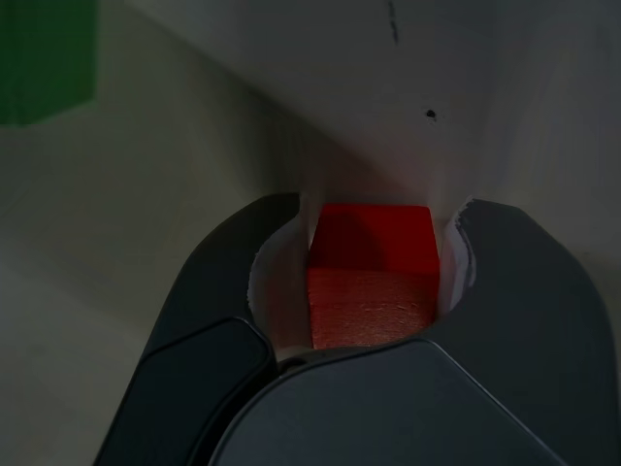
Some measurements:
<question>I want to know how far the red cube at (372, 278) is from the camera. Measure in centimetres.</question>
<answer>11 cm</answer>
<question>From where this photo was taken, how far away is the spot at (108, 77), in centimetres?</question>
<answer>14 cm</answer>
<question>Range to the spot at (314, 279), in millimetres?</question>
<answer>117 mm</answer>
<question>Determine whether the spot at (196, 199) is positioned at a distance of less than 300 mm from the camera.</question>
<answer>yes</answer>
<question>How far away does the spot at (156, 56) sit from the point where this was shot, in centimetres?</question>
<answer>13 cm</answer>
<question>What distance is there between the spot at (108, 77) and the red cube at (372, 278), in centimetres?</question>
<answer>12 cm</answer>
